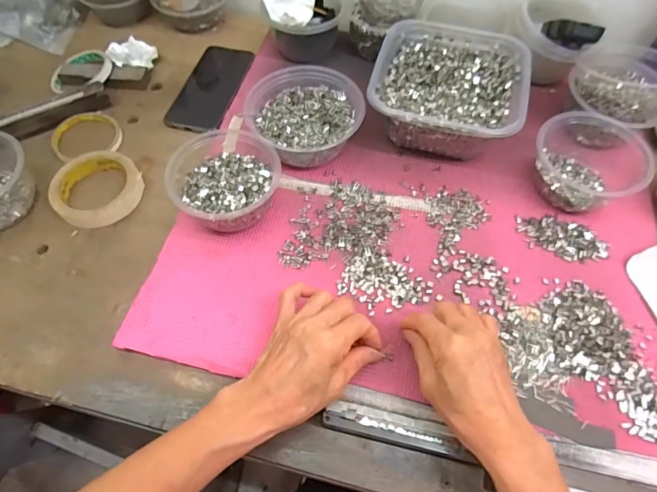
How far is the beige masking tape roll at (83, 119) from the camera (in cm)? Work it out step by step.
Edges: (51, 144), (121, 128)
True span ≈ 9.3 cm
Span in the image = √((121 − 51)² + (144 − 128)²) = 72 px
Focal length ≈ 420 px
Distance from the camera = focal length × true span / span in the image = 420 × 9.3 / 72 = 54.3 cm
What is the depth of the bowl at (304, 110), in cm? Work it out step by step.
Edges: (242, 115), (365, 115)
True span ≈ 14.7 cm
Span in the image = 365 − 242 = 123 px
Distance from the camera = focal length × true span / span in the image = 420 × 14.7 / 123 = 50.2 cm
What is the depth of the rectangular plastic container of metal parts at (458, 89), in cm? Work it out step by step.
Edges: (366, 89), (530, 89)
True span ≈ 20.2 cm
Span in the image = 530 − 366 = 164 px
Distance from the camera = focal length × true span / span in the image = 420 × 20.2 / 164 = 51.7 cm
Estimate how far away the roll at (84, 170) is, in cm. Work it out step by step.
Edges: (48, 189), (144, 189)
True span ≈ 11.2 cm
Span in the image = 144 − 48 = 96 px
Distance from the camera = focal length × true span / span in the image = 420 × 11.2 / 96 = 49.0 cm
